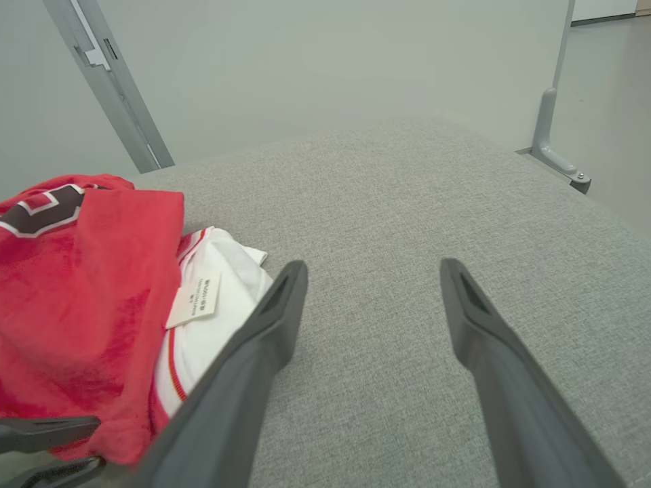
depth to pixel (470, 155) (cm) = 33.4
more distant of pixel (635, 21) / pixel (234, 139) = pixel (635, 21)
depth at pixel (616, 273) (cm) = 19.5
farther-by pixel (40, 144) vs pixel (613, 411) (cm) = 44.6
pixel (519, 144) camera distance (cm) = 85.2
